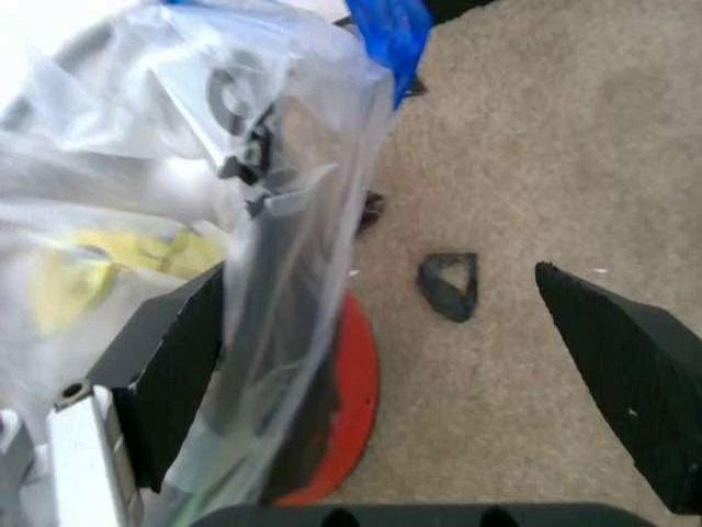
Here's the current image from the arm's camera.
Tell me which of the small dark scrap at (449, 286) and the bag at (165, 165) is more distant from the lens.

small dark scrap

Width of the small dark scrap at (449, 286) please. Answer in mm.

57

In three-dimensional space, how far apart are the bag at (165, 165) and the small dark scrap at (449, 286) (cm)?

29.7

